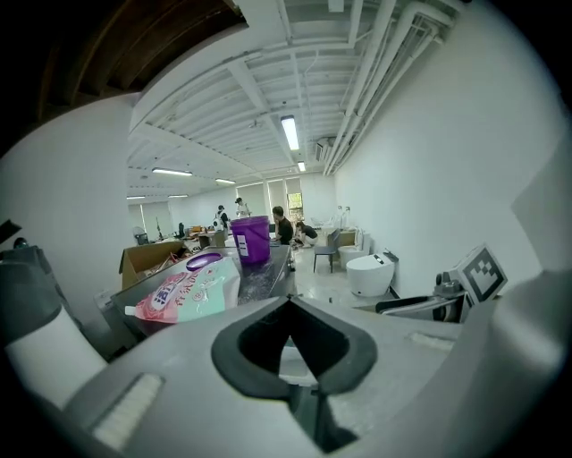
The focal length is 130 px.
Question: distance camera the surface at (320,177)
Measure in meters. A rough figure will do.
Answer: 4.49 meters

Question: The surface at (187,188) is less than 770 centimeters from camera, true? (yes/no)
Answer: yes

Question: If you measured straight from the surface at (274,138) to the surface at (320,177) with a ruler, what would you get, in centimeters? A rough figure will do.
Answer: 235 centimeters

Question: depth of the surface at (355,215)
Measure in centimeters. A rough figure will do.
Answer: 317 centimeters

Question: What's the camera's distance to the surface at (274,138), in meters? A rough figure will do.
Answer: 2.65 meters

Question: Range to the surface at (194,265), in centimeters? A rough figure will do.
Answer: 50 centimeters

